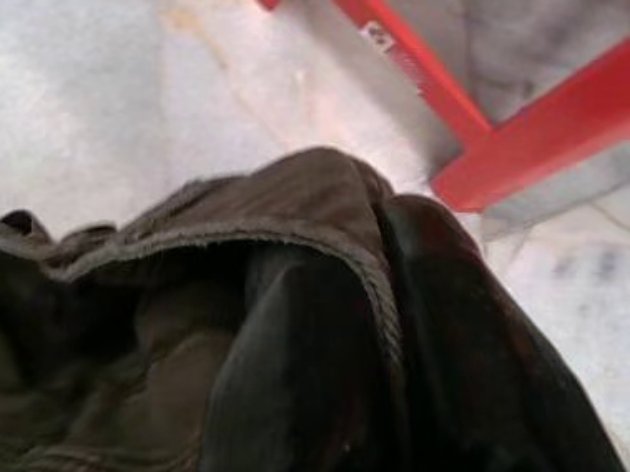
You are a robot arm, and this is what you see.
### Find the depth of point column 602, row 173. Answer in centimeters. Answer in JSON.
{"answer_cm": 73.9}

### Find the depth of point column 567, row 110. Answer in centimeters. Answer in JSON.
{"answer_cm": 47.3}

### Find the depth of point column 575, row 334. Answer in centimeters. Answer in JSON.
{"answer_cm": 72.3}

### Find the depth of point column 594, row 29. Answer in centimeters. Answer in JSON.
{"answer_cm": 74.3}

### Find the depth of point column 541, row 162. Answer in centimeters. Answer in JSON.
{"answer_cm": 53.3}

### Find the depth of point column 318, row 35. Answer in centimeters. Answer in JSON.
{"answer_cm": 66.9}

